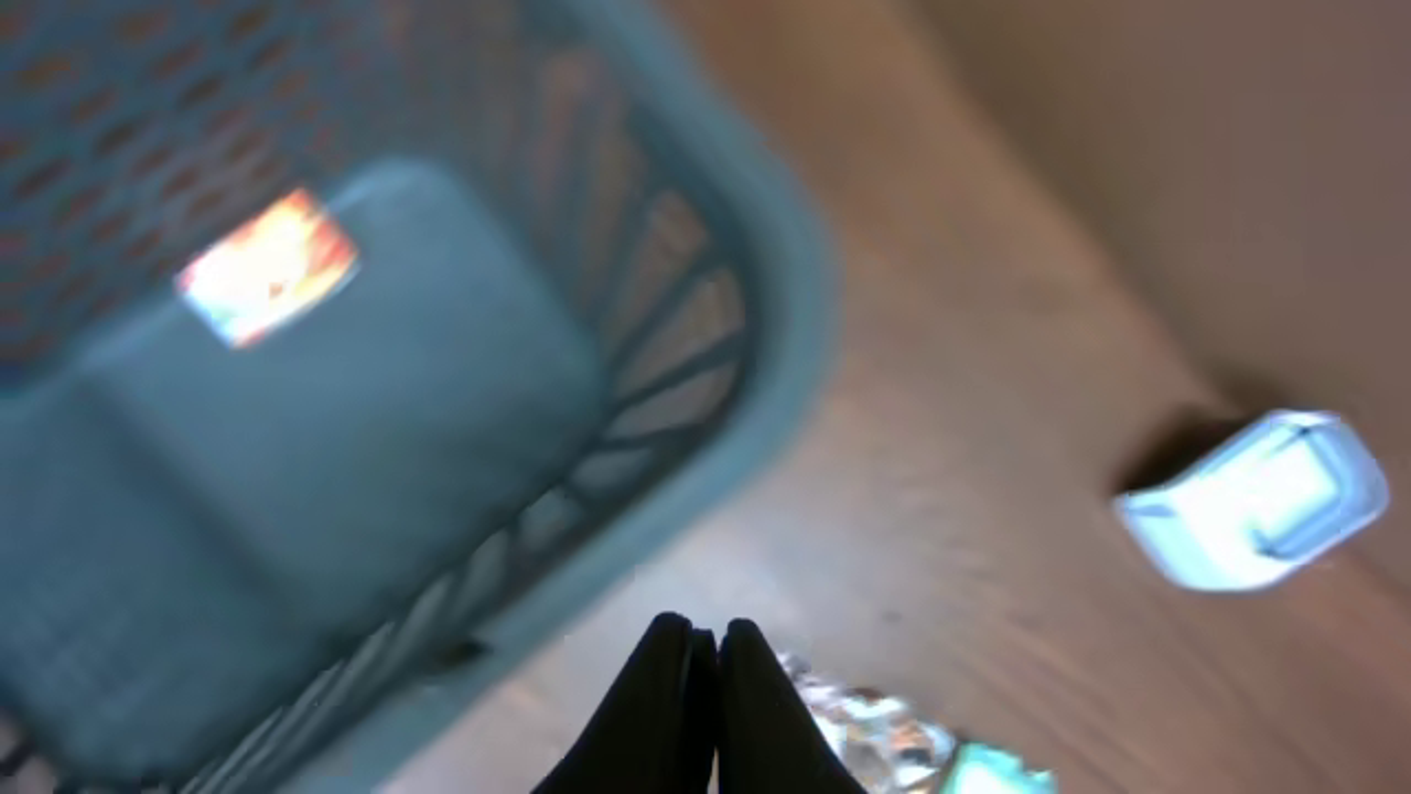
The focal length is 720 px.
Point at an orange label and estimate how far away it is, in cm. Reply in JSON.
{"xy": [267, 265], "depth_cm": 39.8}
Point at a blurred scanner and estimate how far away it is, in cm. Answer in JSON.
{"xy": [1257, 506], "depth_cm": 49.3}
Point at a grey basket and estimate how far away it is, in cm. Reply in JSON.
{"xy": [728, 331], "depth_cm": 25.4}
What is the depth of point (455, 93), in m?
0.36
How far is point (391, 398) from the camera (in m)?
0.43
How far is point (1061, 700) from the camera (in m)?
0.52
